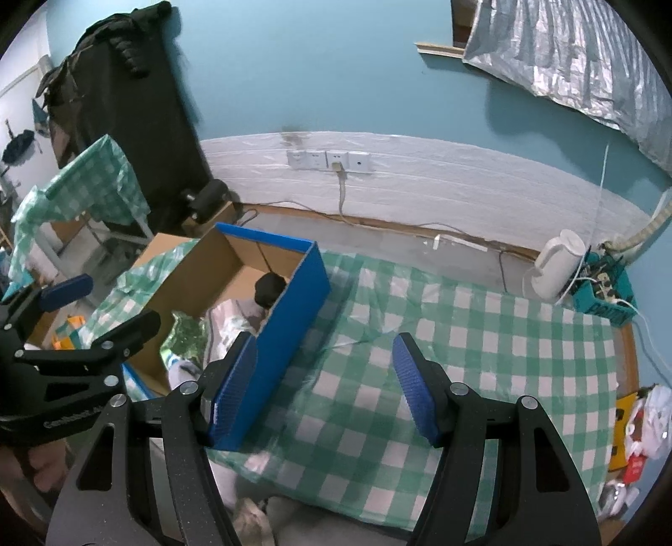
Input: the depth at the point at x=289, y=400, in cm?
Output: 32.2
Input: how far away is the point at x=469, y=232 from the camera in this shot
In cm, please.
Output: 91.3
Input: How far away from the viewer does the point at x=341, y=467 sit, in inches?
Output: 10.2
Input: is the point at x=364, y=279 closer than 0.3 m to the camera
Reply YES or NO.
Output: NO
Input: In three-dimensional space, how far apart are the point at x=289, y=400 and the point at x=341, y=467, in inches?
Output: 4.6
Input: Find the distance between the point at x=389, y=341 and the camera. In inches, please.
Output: 14.6
